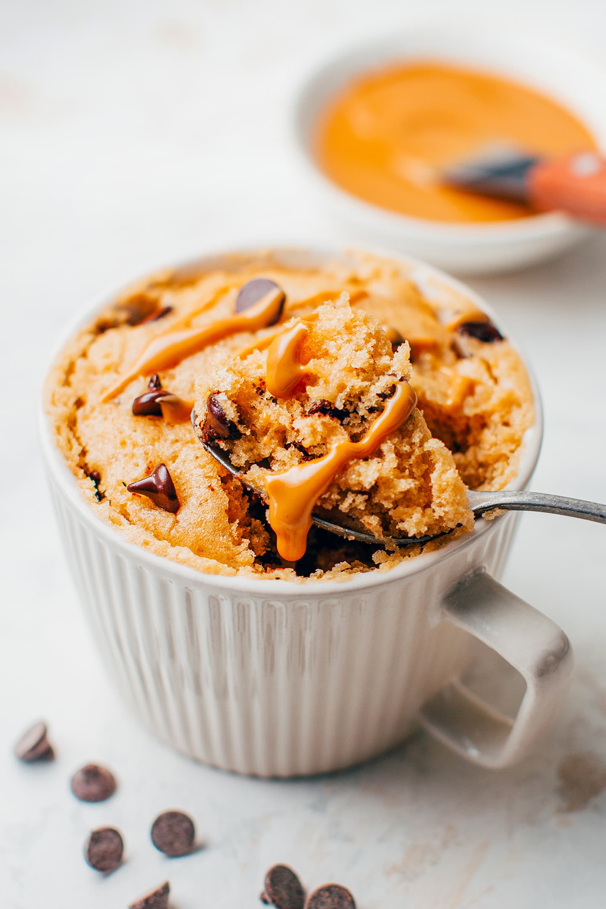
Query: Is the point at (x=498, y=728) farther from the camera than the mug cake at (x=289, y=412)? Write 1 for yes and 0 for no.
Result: 1
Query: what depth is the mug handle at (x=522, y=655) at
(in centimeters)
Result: The camera is 23 cm from the mug handle at (x=522, y=655).
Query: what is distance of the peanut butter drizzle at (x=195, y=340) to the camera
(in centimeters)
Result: 25 cm or so.
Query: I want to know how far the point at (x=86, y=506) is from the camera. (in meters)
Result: About 0.23 m.
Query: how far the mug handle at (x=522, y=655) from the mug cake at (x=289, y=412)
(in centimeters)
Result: Roughly 6 cm in a straight line.
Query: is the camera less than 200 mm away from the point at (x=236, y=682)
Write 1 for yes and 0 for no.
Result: 0
